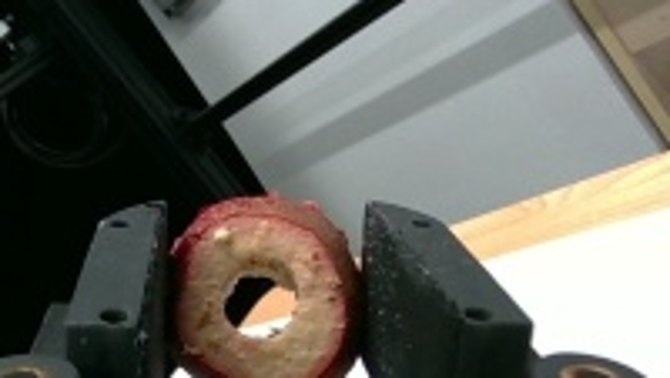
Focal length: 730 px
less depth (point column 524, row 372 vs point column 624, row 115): point column 524, row 372
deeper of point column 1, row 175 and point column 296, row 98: point column 296, row 98
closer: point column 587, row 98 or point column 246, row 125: point column 587, row 98
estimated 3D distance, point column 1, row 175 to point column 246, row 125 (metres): 0.70
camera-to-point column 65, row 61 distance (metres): 1.56
